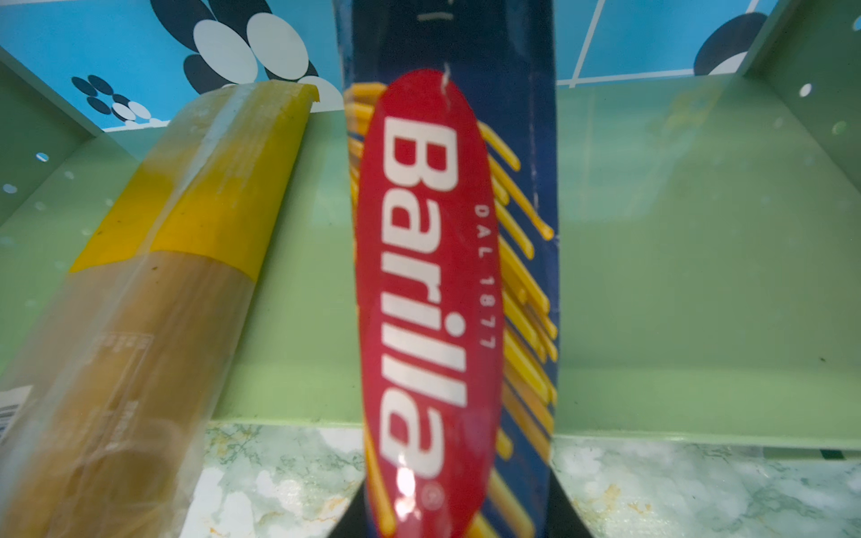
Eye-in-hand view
| the Barilla box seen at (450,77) fingertip range | 9.1 cm. |
